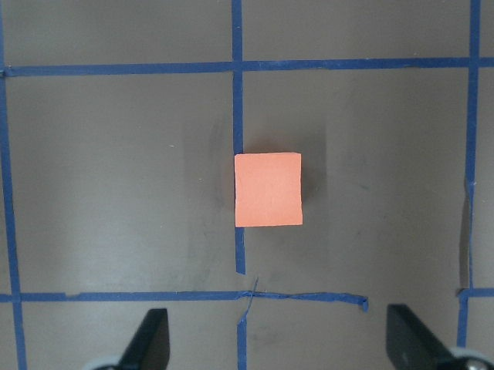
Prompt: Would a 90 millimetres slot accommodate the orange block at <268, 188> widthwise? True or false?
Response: true

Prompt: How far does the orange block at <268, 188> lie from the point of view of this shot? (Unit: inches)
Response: 12.4

